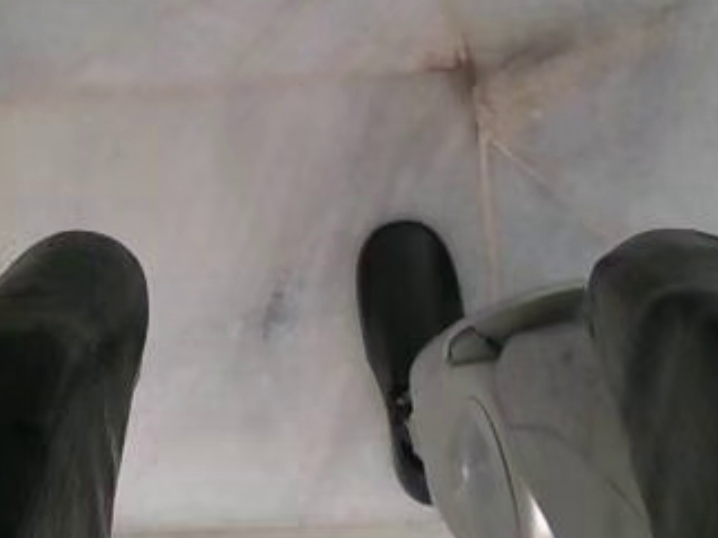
1. Which one's nearer, the point at (118, 374) or the point at (25, 36)?
the point at (118, 374)
2. Based on this photo, what's the distance between the point at (419, 56) and the point at (481, 285)?
6.2 inches
3. depth from camera for the point at (301, 407)
24.3 inches
